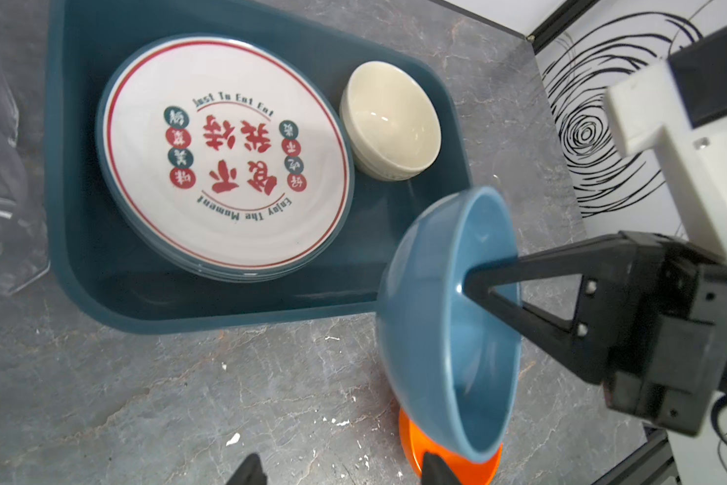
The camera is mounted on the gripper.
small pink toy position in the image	not in frame
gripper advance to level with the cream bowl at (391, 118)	14.0 inches
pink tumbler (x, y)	pink tumbler not visible
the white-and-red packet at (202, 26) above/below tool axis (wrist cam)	no white-and-red packet visible
